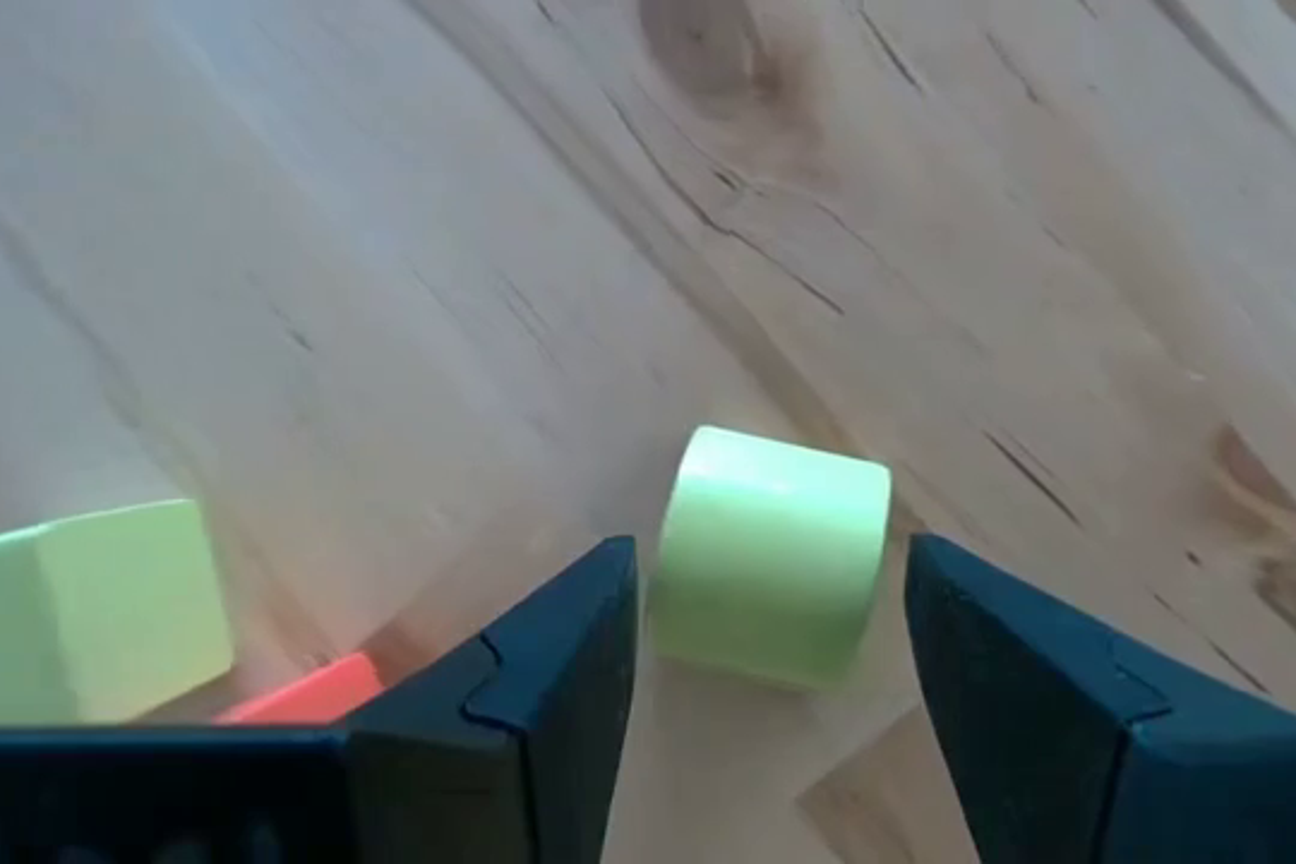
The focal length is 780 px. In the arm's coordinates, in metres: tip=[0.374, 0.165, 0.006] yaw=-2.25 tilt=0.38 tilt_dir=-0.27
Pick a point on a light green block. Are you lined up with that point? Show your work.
Light green block: pixel (764, 510)
Where the gripper would land: (781, 566)
Offset right in the image ≈ -0.002 m
Offset up in the image ≈ 0.009 m
Image right, in the arm's axes = (cos(yaw), sin(yaw)) = (cos(-2.25), sin(-2.25)) = (-0.628, -0.778)
Image up, in the arm's axes = (-sin(yaw), cos(yaw)) = (0.778, -0.628)
Move = offset right * image right + offset up * image up = -0.002 * (-0.628, -0.778) + 0.009 * (0.778, -0.628) = (0.008, -0.004) m
Target = tip + move = (0.374, 0.165) + (0.008, -0.004) = (0.382, 0.161) m
Length of the move = sqrt(0.008^2 + (-0.004)^2) = 0.009 m
Lined up (within 0.02 m)? 0.009 < 0.02, so yes
